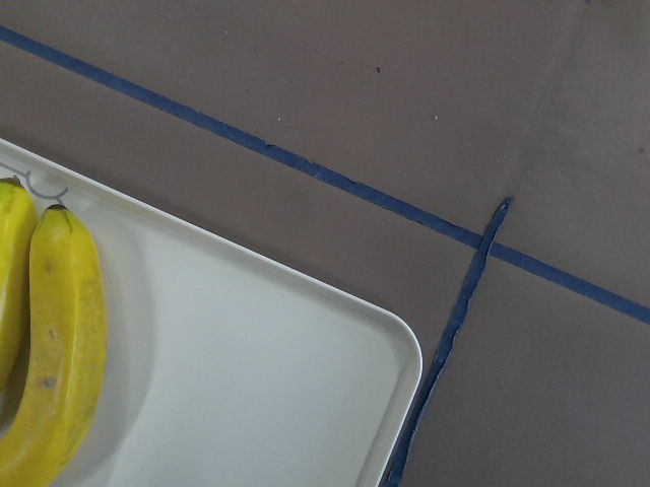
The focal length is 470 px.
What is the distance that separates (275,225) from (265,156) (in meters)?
0.050

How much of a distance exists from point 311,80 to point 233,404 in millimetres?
229

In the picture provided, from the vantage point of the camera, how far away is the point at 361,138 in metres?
0.333

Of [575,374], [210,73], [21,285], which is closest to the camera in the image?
[21,285]

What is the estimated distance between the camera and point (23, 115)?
1.086 feet

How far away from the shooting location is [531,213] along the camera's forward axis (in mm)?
328

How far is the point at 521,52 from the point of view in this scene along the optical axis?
1.135ft

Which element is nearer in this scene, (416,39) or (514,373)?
(514,373)

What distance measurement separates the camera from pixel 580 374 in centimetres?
31.2

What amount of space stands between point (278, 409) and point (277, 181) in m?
0.152

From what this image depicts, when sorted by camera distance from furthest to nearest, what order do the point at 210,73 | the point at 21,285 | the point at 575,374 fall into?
the point at 210,73
the point at 575,374
the point at 21,285

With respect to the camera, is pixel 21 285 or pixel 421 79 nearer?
pixel 21 285

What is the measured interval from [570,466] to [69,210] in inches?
14.61

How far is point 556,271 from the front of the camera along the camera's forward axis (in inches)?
12.67

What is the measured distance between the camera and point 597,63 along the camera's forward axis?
346mm

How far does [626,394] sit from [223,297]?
0.896 feet

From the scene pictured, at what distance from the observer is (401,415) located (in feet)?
0.979

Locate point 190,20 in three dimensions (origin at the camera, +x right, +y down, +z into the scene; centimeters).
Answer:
(-9.9, -16.5, 34.4)

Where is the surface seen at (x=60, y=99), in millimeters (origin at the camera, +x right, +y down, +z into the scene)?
(-188, -104, 333)

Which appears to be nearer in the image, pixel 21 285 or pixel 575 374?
pixel 21 285

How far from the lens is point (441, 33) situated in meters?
0.347

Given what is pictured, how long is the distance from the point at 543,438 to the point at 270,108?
0.288 metres

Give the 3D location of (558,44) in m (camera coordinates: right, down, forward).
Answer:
(0.172, -0.149, 0.348)
